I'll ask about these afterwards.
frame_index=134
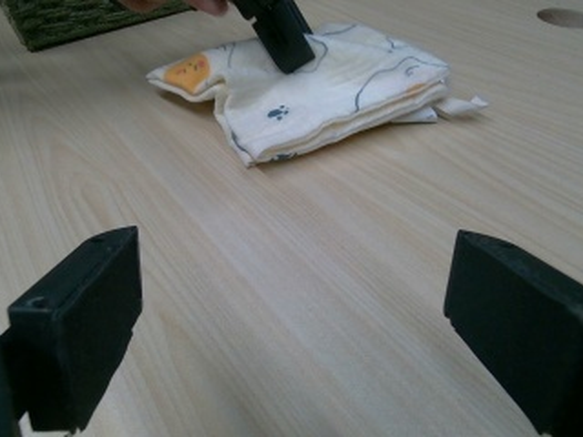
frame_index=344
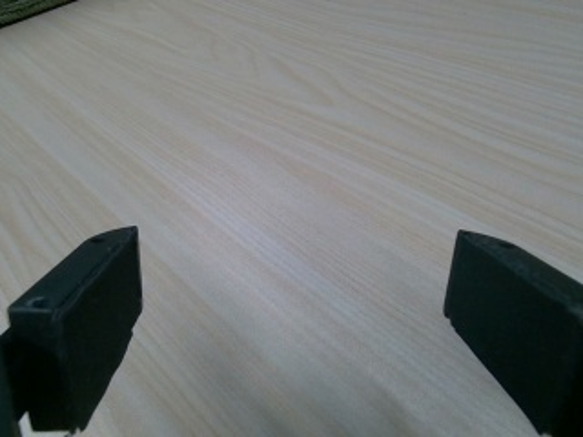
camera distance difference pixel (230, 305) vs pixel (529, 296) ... 0.08 m.
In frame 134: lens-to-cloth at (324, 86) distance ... 0.26 m.
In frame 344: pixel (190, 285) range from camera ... 0.15 m.
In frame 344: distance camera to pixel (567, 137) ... 0.21 m.
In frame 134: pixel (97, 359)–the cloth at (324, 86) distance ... 0.23 m.
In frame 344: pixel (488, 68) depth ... 0.25 m.
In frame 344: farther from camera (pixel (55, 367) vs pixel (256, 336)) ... Pixel (256, 336).
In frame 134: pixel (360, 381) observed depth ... 0.15 m.
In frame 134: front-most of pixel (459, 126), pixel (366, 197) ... Pixel (366, 197).
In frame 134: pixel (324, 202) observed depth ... 0.22 m.
